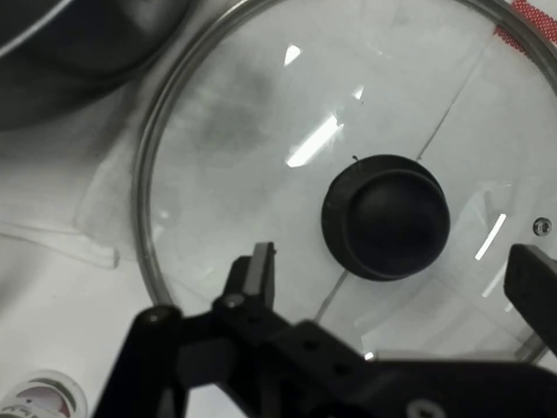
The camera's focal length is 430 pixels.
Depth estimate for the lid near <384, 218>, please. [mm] 187 mm
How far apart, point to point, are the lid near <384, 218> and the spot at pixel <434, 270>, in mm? 71 mm
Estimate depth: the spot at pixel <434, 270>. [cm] 23.6 cm
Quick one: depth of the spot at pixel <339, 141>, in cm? 23.2 cm
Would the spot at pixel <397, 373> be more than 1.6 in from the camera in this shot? yes
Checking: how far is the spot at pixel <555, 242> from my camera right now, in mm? 232 mm
